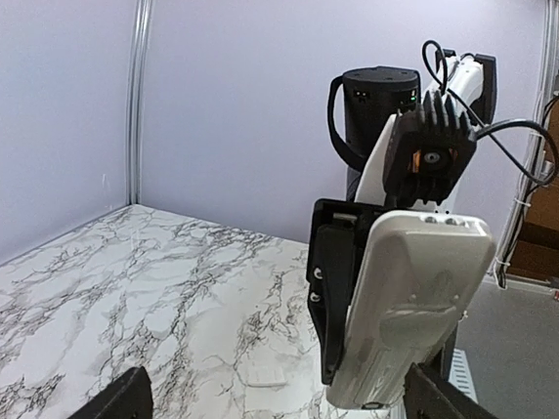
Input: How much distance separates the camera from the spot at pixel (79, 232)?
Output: Around 669 millimetres.
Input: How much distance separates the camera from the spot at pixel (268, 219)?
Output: Around 832 millimetres.
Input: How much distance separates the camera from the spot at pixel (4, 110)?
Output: Around 470 millimetres.
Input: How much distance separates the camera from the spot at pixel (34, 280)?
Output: Around 469 millimetres.
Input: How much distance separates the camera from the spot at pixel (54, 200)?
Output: Around 641 millimetres.
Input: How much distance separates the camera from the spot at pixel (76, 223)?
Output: Around 714 millimetres.
